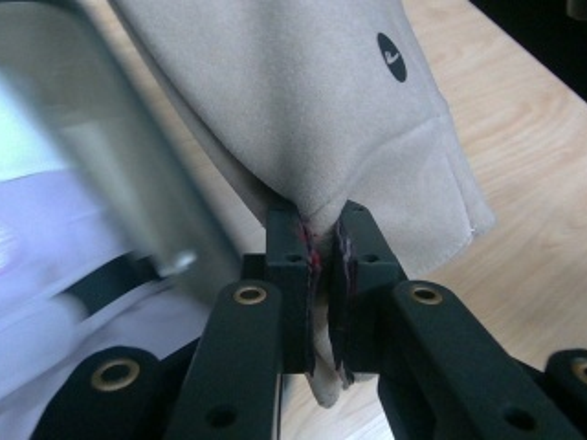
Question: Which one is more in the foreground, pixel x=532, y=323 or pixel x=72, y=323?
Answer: Pixel x=72, y=323.

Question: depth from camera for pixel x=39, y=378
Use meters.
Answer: 0.148 m.

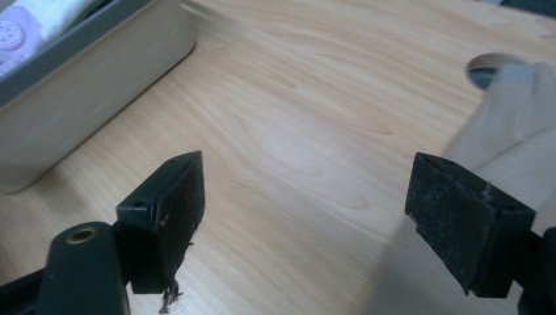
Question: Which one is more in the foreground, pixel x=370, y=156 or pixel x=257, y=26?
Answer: Pixel x=370, y=156.

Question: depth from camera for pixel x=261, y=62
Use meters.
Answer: 0.298 m.

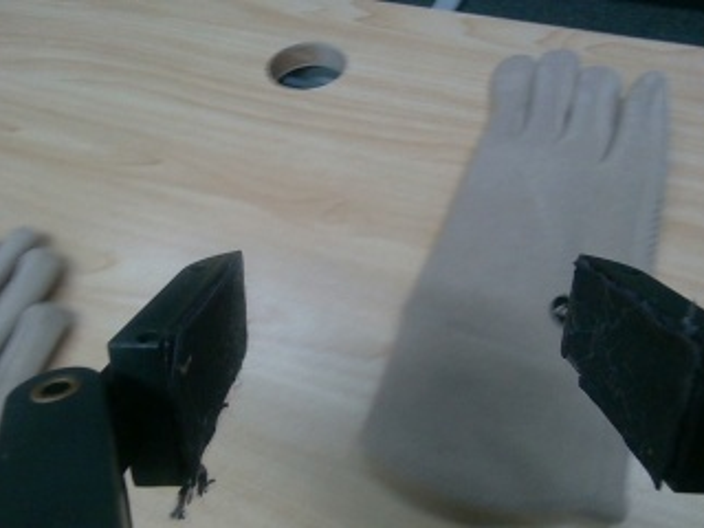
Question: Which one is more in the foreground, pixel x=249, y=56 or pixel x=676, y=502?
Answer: Pixel x=676, y=502.

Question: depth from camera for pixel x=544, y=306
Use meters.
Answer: 0.180 m.

